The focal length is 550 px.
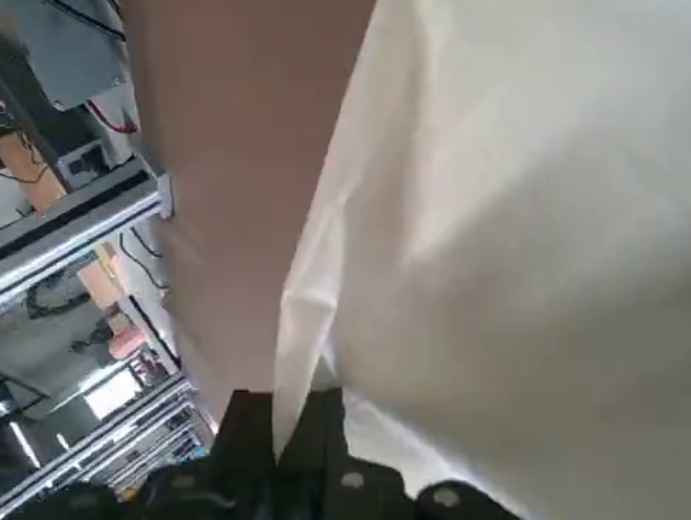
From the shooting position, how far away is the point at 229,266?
0.436 m

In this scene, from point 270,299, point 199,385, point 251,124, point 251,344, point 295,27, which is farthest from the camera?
point 199,385

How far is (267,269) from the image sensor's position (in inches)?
14.07

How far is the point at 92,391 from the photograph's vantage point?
3955 millimetres

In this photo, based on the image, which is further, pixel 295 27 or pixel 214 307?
pixel 214 307

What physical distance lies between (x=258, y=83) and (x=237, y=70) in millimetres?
16

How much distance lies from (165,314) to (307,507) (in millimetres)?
991

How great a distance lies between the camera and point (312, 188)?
23.7 centimetres

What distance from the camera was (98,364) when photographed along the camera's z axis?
3782 millimetres

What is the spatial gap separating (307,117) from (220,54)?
6.0cm

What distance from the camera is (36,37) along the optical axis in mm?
333

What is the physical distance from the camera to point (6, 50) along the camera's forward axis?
0.542m

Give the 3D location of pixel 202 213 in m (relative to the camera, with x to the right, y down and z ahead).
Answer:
(-0.109, -0.035, 0.413)

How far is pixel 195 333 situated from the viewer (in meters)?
0.826

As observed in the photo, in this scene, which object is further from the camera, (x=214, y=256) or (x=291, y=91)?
(x=214, y=256)

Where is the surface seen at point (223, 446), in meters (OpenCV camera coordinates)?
(-0.027, 0.040, 0.119)

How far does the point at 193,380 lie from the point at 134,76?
3.563 feet

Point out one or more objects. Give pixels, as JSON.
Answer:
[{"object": "fabric", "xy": [546, 182]}]
